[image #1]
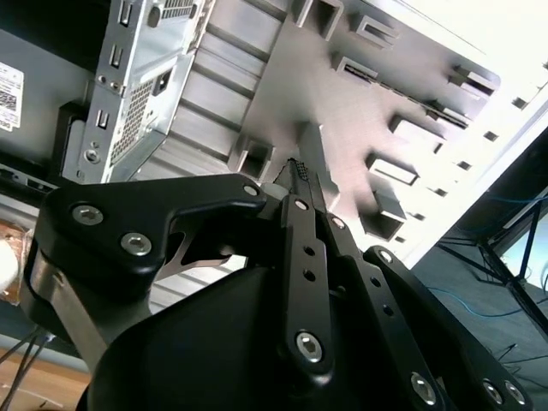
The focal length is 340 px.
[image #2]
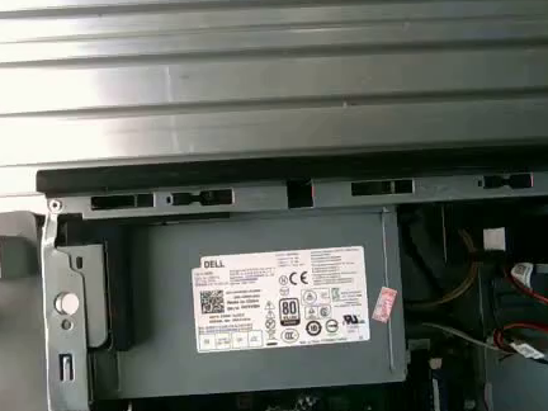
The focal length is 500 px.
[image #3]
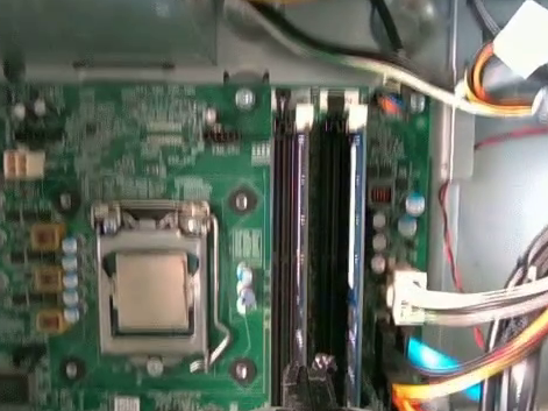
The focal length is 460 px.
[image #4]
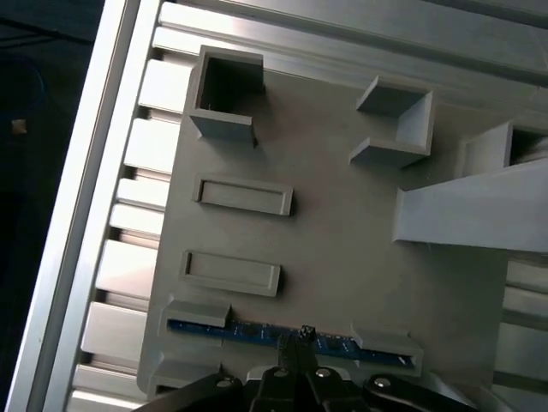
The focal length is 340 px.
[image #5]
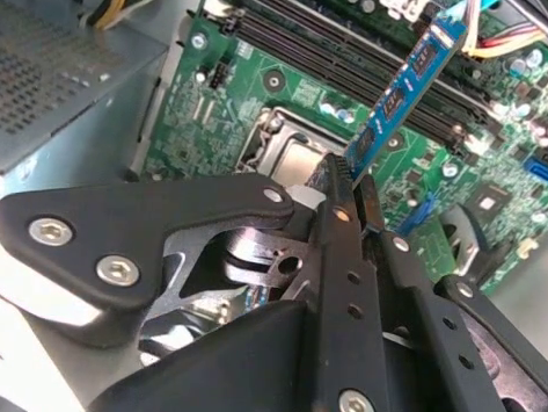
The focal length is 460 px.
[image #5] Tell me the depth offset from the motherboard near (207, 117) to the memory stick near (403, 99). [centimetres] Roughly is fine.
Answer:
-12 cm
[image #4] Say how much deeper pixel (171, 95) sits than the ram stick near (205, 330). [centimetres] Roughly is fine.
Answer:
3 cm
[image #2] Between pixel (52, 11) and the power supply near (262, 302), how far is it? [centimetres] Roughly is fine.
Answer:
30 cm
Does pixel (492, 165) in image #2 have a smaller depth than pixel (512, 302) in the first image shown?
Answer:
yes
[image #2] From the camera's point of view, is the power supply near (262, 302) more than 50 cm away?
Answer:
no
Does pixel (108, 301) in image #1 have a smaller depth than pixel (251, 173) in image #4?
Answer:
yes
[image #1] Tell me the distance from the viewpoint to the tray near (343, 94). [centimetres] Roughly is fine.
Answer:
34 cm
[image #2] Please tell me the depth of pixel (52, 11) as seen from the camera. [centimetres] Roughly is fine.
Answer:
39 cm
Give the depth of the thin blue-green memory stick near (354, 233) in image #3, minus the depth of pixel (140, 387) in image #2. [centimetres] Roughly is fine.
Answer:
-4 cm
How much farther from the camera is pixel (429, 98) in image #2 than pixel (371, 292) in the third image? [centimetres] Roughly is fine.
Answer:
20 cm
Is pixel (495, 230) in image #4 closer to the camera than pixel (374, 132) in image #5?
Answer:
yes
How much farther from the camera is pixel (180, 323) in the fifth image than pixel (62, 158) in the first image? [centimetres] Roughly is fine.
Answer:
7 cm
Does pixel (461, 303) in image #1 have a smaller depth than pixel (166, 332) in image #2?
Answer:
no
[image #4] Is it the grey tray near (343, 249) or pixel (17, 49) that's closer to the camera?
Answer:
the grey tray near (343, 249)
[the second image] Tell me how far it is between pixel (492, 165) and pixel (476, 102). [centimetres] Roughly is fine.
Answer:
19 cm
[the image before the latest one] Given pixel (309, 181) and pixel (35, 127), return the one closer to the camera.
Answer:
pixel (309, 181)
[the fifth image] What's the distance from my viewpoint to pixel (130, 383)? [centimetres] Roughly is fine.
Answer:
6 cm
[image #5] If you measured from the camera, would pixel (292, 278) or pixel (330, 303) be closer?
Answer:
pixel (330, 303)
